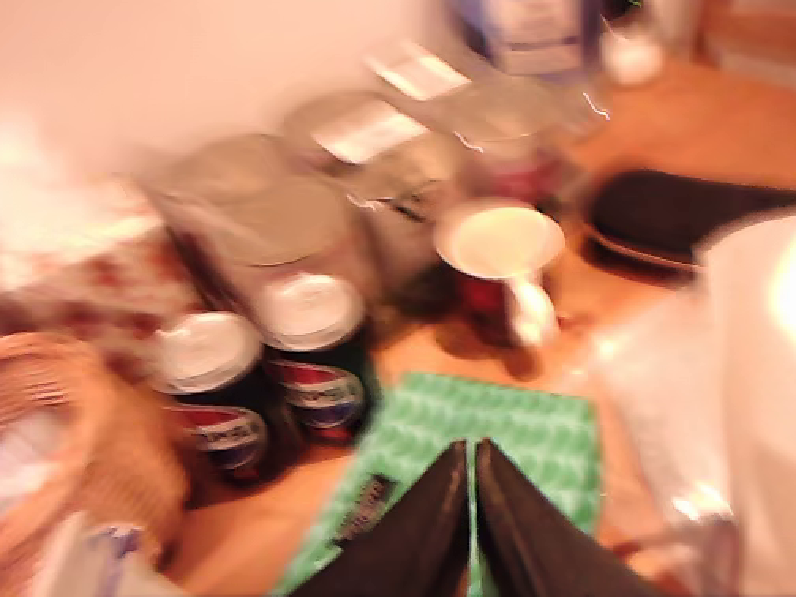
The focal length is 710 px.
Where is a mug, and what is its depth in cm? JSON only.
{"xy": [501, 244], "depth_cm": 52.3}
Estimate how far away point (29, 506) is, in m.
0.347
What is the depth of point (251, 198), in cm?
53.5
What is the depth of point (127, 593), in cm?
33.8
